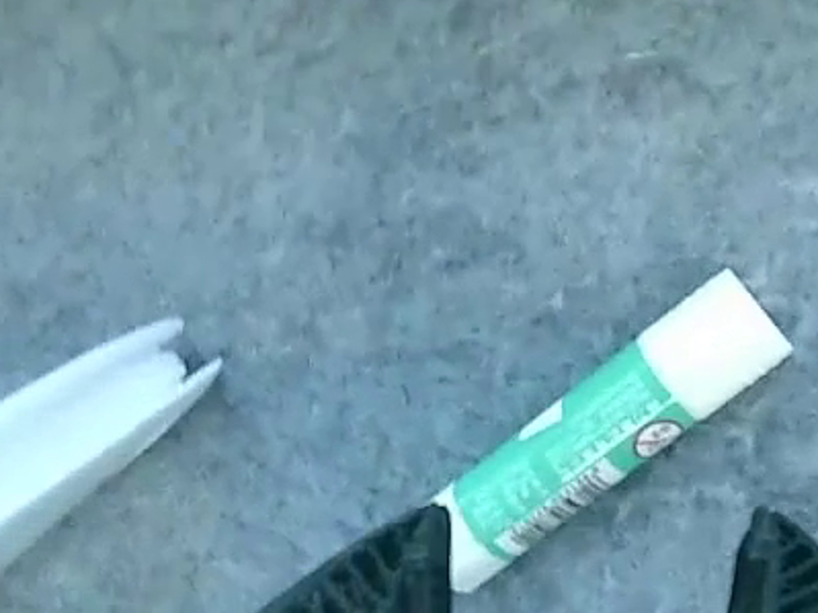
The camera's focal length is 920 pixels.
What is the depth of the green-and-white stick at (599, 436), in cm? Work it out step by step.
Actual size ≈ 2.0 cm
Opposite edges: (566, 392), (628, 475)
Size in pixels = √((628 − 566)² + (475 − 392)²) = 104 px
Depth = focal length × actual size ÷ size in pixels = 920 × 2.0 ÷ 104 = 17.7 cm
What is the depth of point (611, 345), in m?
0.19
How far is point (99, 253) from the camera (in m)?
0.26
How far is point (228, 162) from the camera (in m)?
0.24
